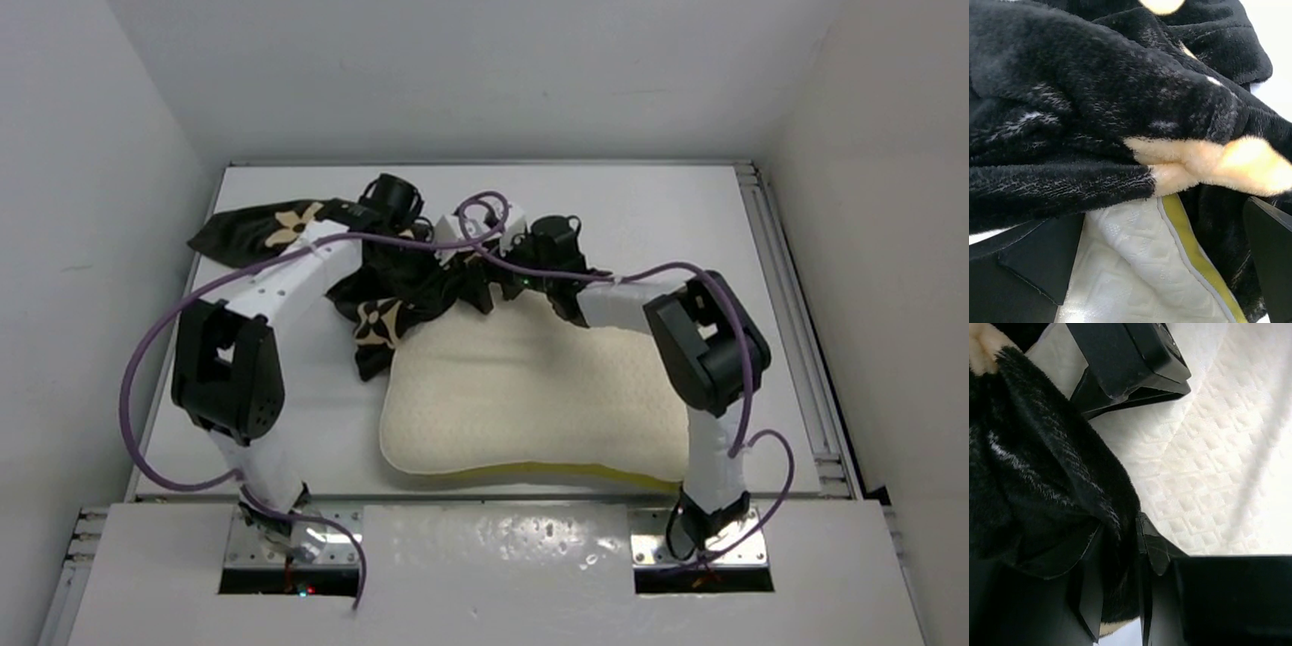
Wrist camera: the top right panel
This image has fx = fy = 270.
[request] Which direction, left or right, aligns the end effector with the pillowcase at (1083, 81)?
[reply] Should be left.
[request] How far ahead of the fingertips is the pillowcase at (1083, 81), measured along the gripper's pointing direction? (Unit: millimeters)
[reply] 9 millimeters more.
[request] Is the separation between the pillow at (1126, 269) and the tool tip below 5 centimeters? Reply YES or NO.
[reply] YES
